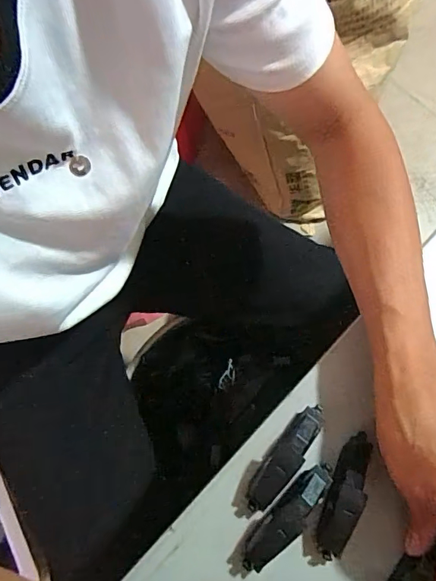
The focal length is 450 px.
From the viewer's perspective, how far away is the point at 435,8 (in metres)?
1.32

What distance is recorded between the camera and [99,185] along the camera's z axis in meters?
0.28

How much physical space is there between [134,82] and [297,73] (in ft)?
0.36

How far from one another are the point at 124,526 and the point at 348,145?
397 mm

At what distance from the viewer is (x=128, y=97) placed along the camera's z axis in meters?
0.26

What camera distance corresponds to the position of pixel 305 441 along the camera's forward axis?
0.30 metres

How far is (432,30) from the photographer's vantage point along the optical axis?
1292 mm

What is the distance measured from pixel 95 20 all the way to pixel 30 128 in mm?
64

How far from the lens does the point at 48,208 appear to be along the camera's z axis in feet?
0.88

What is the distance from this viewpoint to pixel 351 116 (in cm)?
33.3

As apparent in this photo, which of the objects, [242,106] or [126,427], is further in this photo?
[242,106]

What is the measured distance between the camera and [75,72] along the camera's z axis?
234mm

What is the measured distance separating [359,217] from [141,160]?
15.8cm

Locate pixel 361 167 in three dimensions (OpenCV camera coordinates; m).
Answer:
(0.105, -0.090, 0.330)

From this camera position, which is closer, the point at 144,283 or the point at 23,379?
the point at 23,379

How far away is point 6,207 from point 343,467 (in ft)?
0.88

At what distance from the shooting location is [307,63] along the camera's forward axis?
0.940 ft

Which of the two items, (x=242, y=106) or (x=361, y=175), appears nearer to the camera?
(x=361, y=175)

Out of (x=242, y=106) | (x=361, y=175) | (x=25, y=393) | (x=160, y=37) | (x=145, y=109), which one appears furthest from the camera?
(x=242, y=106)

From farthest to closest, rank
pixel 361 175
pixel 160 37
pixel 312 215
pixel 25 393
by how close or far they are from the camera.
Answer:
pixel 312 215 → pixel 25 393 → pixel 361 175 → pixel 160 37

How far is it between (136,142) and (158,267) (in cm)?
29.4

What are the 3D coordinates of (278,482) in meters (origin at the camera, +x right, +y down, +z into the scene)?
(0.039, 0.124, 0.291)

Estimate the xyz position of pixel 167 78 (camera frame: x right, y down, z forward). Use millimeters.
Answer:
(-28, -117, 249)
